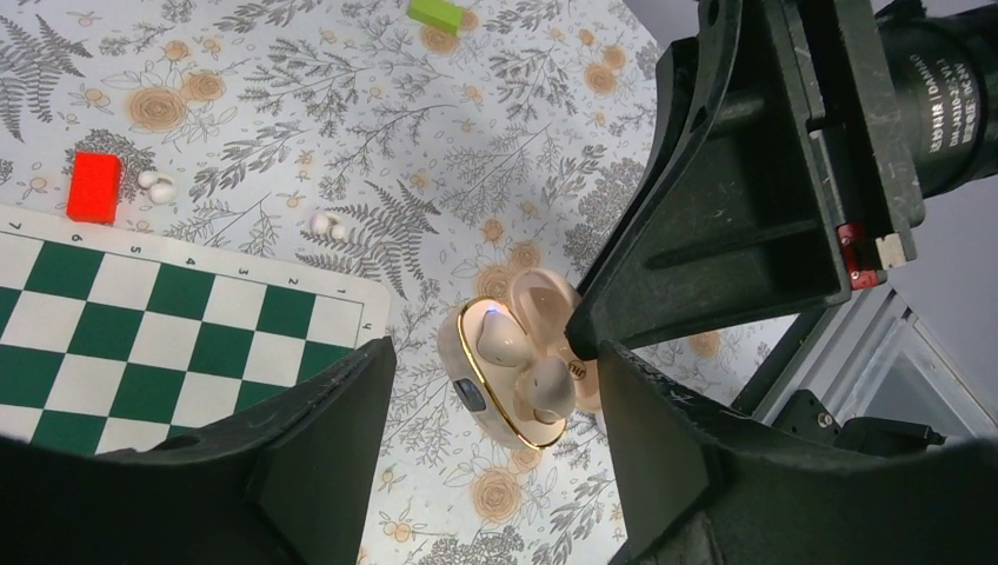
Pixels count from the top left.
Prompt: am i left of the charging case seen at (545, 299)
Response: yep

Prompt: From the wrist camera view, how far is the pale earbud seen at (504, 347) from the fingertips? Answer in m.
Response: 0.005 metres

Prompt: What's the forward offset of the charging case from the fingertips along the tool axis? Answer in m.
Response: 0.022 metres

